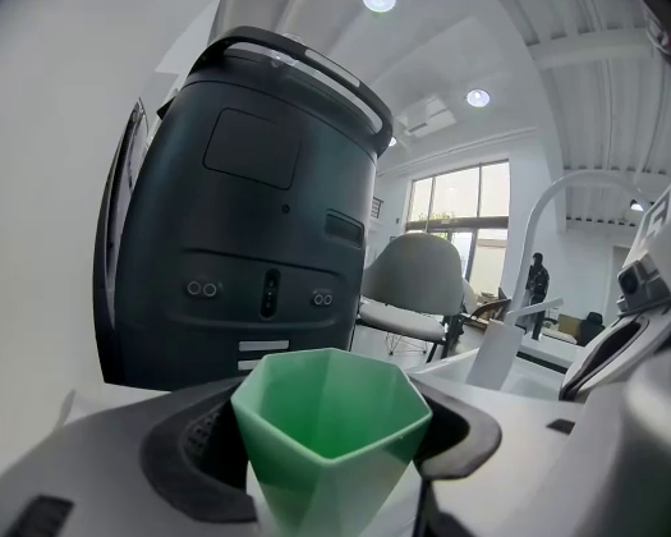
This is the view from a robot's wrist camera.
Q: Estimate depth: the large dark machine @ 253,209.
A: 0.300m
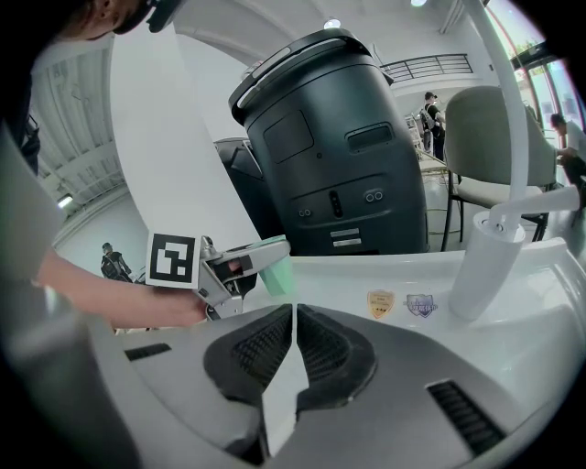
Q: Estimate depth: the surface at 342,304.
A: 0.194m
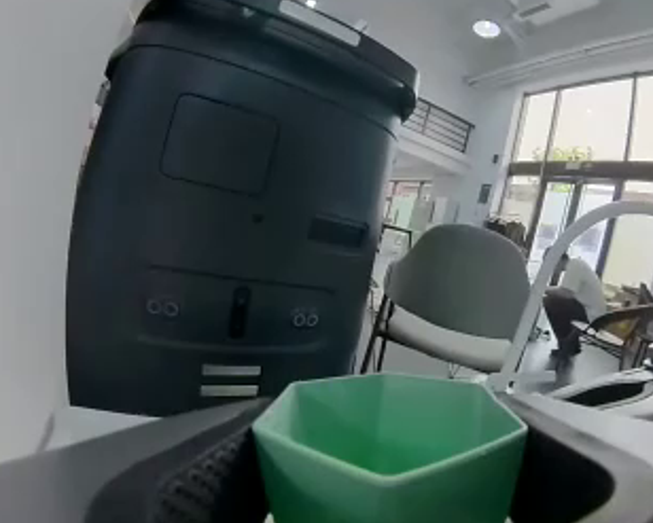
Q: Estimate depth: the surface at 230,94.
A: 0.432m
